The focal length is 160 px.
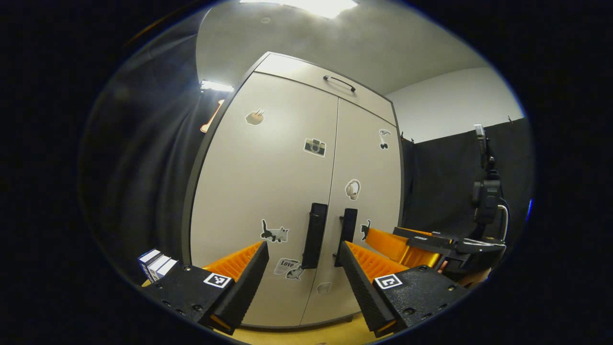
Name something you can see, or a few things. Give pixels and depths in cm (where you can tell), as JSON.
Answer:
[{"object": "dark bar handle", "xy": [339, 83], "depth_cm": 39.3}, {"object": "yellowish wooden floor", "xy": [297, 335]}, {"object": "cat sticker", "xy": [274, 233], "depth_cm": 25.2}, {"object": "tall pale-grey double-door shoe cabinet", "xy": [267, 191], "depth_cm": 26.4}]

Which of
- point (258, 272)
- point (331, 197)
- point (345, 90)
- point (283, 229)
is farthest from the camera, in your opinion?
point (345, 90)

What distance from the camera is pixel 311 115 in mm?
328

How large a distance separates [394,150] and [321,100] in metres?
0.272

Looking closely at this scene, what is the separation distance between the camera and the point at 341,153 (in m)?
0.334

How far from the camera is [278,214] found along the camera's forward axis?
262 millimetres

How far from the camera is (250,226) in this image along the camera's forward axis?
24.0 centimetres

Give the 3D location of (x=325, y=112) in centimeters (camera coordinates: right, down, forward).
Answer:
(4.9, -16.9, 34.4)

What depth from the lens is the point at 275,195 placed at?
0.875 feet

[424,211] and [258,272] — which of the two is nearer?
[258,272]

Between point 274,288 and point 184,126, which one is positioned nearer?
point 274,288

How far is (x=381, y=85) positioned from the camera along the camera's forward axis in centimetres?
147.3

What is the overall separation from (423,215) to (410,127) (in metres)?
1.025

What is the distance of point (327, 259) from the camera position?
0.903 feet

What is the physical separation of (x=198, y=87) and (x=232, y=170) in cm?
97.8

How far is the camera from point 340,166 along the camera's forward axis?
1.071 feet

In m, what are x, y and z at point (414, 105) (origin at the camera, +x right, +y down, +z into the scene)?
(1.226, -0.878, 1.245)

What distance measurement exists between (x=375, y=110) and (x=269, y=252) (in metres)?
0.521
